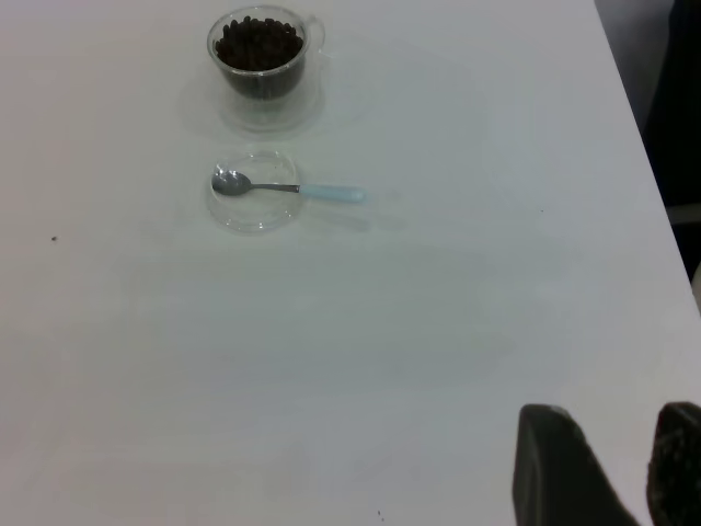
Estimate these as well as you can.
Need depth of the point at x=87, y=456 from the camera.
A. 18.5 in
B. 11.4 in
A. 18.5 in

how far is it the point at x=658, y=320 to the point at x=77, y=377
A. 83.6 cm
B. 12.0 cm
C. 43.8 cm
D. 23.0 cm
C. 43.8 cm

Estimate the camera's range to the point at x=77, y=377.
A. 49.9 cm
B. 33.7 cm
A. 49.9 cm

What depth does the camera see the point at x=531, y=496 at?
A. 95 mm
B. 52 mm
A. 95 mm

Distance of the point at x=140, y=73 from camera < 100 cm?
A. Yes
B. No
A. Yes

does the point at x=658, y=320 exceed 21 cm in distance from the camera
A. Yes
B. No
A. Yes

